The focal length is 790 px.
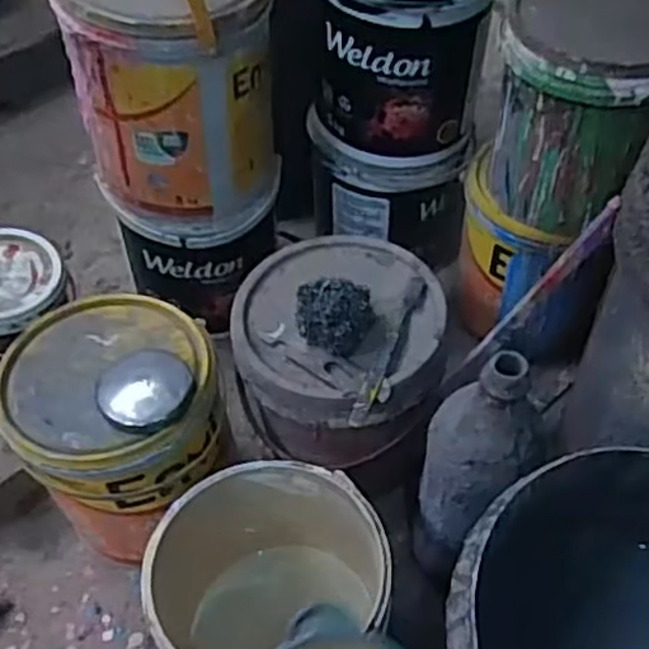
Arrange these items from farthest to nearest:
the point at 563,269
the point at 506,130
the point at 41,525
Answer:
the point at 41,525, the point at 506,130, the point at 563,269

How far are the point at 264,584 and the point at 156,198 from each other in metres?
0.389

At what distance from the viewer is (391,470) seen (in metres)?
0.806

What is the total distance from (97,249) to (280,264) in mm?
414

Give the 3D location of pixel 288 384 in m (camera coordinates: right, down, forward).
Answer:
(-0.028, 0.051, 0.653)

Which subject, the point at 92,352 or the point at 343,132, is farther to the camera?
the point at 343,132

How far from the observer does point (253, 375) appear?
2.213 ft

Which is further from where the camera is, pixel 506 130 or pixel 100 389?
pixel 506 130

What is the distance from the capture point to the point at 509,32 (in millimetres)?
693

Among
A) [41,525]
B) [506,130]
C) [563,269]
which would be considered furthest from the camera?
[41,525]

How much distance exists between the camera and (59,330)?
0.716m

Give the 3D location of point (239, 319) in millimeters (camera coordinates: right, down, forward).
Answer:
(-73, -2, 712)

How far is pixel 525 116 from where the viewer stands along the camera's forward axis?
0.708 meters

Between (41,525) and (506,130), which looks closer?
(506,130)

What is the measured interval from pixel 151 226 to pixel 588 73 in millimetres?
436

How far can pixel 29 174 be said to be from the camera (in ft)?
3.842

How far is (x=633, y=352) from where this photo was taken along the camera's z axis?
23.57 inches

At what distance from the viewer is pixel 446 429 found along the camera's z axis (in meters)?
0.585

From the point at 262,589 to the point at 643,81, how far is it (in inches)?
22.41

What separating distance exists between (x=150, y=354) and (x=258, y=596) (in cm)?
26.6

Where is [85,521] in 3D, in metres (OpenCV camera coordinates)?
(-0.234, 0.196, 0.789)

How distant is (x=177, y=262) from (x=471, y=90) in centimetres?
35.6

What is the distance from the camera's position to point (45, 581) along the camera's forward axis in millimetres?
787
